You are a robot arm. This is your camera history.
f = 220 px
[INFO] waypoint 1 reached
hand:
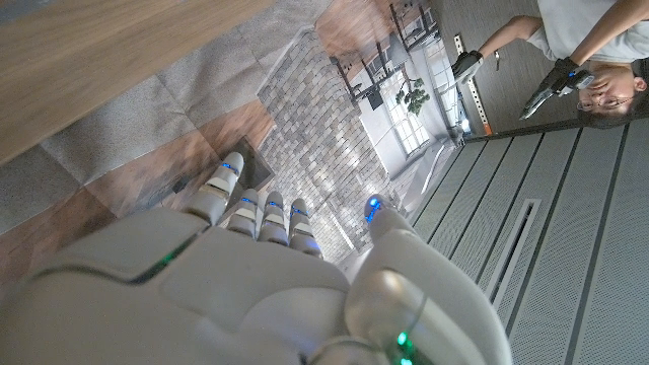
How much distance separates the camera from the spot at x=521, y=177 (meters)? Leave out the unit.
1.59
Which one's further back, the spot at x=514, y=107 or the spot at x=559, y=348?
spot at x=514, y=107
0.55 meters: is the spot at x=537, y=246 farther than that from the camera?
yes
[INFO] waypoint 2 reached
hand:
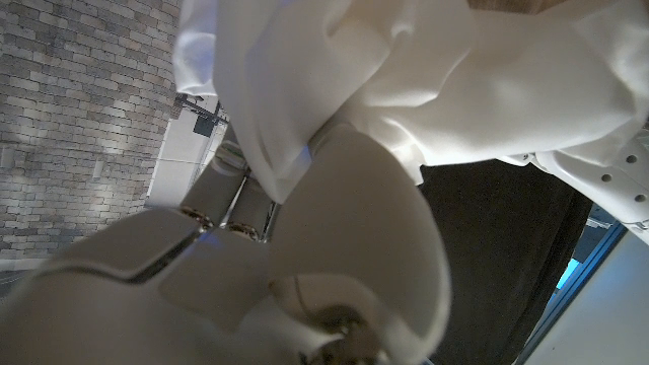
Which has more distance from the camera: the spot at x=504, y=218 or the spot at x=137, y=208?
spot at x=504, y=218
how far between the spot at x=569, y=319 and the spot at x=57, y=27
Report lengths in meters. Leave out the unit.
2.48
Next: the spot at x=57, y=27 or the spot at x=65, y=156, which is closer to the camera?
spot at x=57, y=27
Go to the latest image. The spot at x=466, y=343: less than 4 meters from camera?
yes
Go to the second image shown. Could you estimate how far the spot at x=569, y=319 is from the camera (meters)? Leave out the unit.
1.40
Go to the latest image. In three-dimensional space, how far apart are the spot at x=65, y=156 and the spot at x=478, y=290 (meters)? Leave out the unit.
2.11
